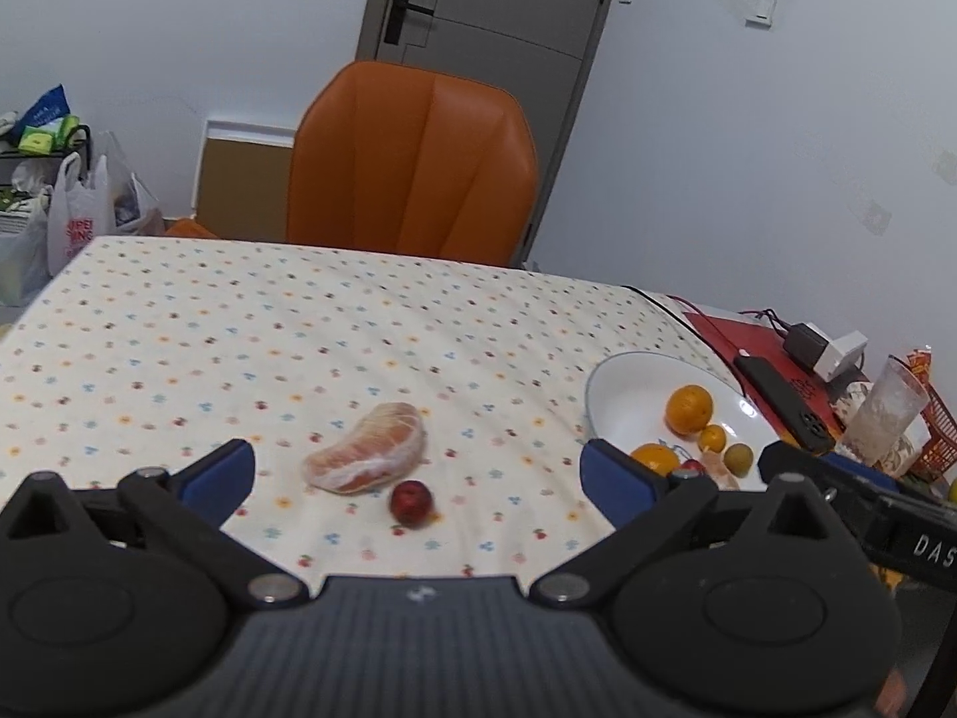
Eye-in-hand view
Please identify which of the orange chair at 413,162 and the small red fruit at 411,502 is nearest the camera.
the small red fruit
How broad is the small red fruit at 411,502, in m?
0.025 m
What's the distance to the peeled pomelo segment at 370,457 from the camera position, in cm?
28.0 cm
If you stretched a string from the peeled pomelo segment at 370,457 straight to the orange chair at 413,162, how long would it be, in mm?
809 mm
